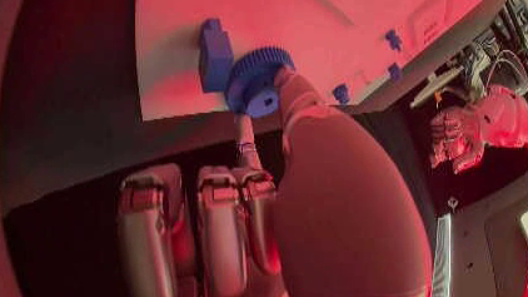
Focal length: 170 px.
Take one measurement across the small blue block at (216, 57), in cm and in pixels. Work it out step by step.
Real span ~ 3.0 cm
Opposite edges: (216, 19), (216, 90)
Span in the image = 90 - 19 = 71 px
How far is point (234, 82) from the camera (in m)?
0.105
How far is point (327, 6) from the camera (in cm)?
9.5
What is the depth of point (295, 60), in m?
0.135
